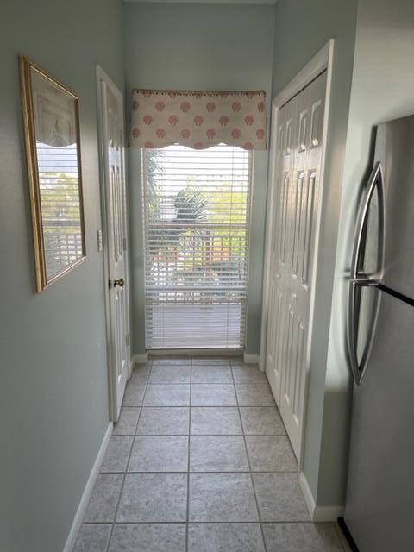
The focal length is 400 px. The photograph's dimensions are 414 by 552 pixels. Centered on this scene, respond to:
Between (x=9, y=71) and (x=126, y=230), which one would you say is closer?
(x=9, y=71)

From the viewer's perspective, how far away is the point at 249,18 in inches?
114

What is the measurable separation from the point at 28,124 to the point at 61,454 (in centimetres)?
122

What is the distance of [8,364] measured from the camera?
3.59ft

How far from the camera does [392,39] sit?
4.67 ft

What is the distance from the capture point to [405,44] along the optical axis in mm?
1441

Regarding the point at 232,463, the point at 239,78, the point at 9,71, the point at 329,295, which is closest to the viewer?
the point at 9,71

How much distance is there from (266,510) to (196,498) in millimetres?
351

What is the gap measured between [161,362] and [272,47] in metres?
2.63

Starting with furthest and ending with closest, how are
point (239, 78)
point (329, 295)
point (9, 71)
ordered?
point (239, 78), point (329, 295), point (9, 71)

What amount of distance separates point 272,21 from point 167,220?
1636 millimetres

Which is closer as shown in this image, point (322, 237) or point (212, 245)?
point (322, 237)

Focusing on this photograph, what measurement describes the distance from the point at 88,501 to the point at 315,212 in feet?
5.86

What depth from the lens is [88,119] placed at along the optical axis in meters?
1.92

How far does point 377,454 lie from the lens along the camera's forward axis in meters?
1.49

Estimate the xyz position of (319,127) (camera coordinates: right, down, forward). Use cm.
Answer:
(53, -70, 188)

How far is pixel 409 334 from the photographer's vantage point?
1287 millimetres

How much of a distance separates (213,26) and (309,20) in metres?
1.13

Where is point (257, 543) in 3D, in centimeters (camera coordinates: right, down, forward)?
(22, 117, 175)

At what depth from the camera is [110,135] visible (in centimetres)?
238

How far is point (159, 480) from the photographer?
211 cm

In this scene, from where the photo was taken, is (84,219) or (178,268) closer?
(84,219)

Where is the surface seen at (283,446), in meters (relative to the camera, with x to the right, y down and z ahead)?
(0.46, 1.02, 2.39)
